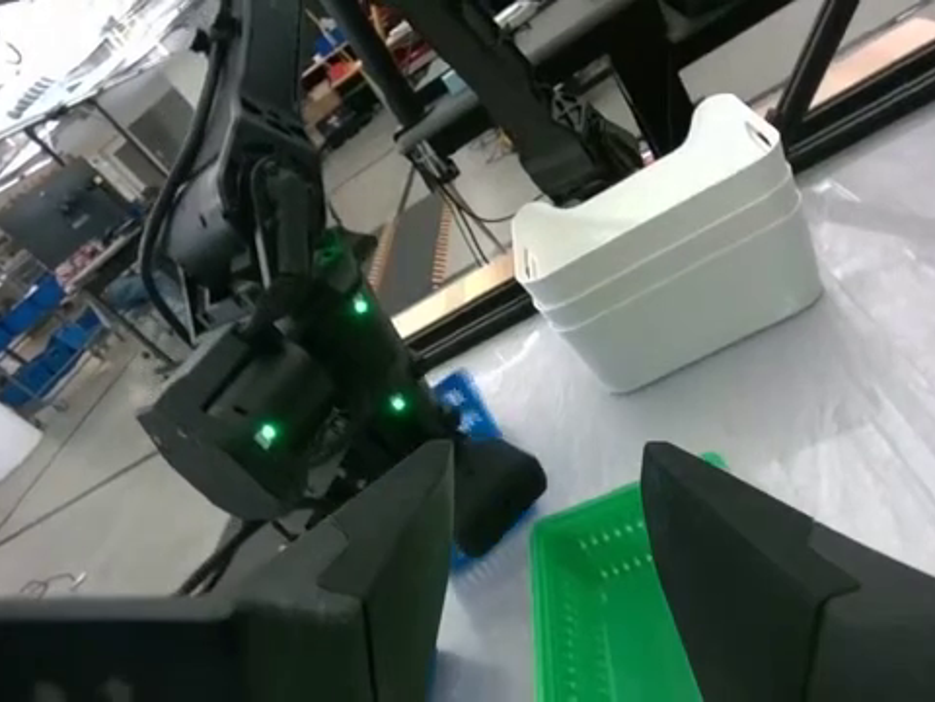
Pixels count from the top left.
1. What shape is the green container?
Rectangular, with an open top
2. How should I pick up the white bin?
Grip it firmly by the raised ends with the handle holes and lift it straight up.
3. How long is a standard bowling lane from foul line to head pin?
It is 60 feet, or about 18.3 metres, from the foul line to the head pin.
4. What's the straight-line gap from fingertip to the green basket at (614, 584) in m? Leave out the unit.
0.298
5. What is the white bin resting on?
The table's whitish, plastic-like covering
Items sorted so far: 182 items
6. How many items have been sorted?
So far, 182 items have been sorted.
